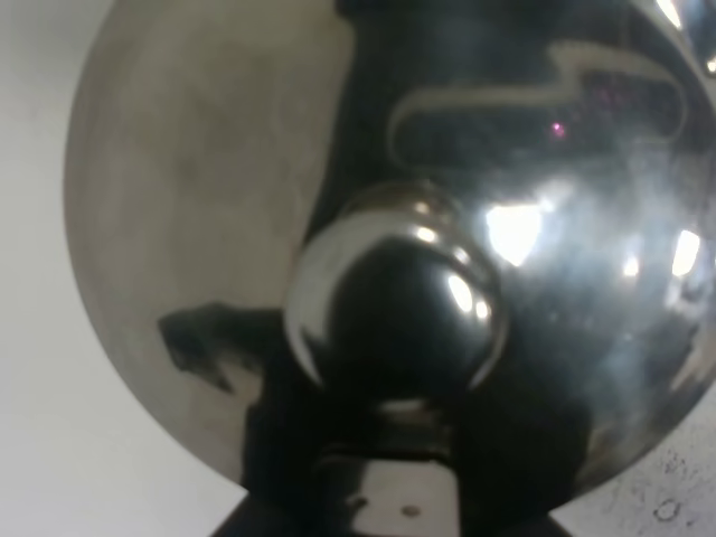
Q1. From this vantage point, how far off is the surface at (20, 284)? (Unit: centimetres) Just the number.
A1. 32.4

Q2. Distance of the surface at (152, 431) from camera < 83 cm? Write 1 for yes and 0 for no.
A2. 1

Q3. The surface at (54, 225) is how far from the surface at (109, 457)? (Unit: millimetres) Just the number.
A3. 120

